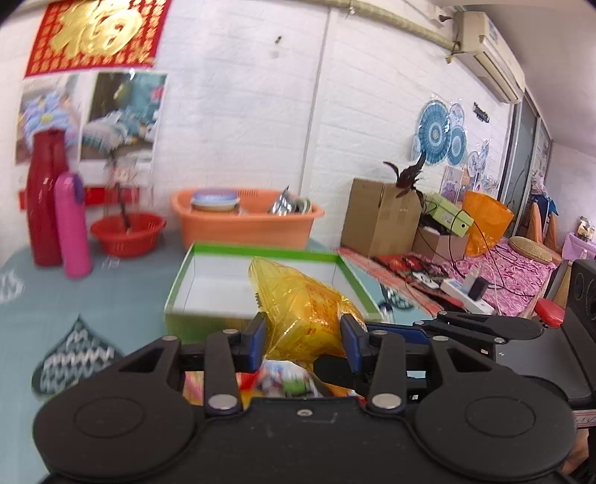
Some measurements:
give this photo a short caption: gripper holding a shiny yellow packet over a table
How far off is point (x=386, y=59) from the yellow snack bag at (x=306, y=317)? 1.028 metres
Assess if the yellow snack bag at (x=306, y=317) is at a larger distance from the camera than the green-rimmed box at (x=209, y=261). no
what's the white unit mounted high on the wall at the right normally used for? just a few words cooling the room
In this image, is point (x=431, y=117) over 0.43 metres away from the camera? yes
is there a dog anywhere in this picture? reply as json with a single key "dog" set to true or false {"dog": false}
